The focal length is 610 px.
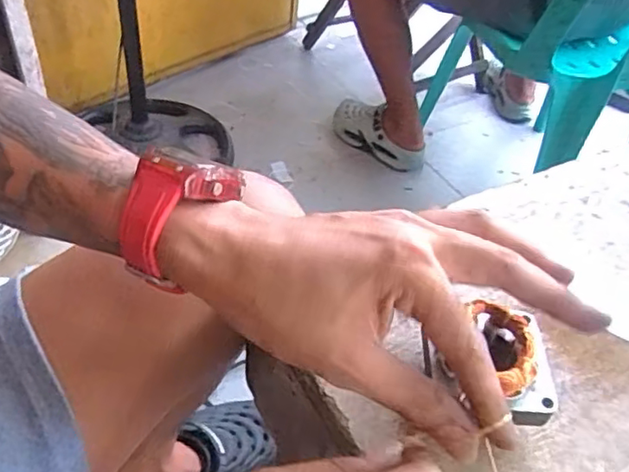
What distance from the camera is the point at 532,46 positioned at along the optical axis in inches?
45.51

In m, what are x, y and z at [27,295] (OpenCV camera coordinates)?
(-0.180, 0.037, 0.381)

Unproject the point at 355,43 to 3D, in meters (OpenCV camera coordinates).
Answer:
(0.132, -0.626, 1.957)

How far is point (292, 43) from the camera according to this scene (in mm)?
1994

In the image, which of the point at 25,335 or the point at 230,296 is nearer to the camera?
the point at 230,296

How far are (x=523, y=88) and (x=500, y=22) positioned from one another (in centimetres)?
53.3

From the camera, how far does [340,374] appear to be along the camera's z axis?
0.828 feet

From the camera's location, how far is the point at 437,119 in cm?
175.8

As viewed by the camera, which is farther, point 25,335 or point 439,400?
point 25,335

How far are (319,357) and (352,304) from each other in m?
0.026

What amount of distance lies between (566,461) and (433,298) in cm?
13.9

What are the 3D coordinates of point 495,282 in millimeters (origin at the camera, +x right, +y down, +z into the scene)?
(79, 20, 267)

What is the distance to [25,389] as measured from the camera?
36.3cm

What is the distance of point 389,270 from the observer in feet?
0.789

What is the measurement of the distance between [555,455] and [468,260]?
12.4cm

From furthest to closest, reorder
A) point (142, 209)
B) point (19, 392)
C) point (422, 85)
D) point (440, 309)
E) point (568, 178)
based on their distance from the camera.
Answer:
point (422, 85) → point (568, 178) → point (19, 392) → point (142, 209) → point (440, 309)

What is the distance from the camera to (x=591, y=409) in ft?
1.096

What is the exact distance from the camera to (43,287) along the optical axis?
0.382 metres

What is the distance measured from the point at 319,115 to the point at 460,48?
436 mm

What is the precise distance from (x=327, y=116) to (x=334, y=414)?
57.86 inches

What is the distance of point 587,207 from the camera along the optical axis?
453mm

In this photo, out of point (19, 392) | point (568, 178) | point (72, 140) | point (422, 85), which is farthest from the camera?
point (422, 85)
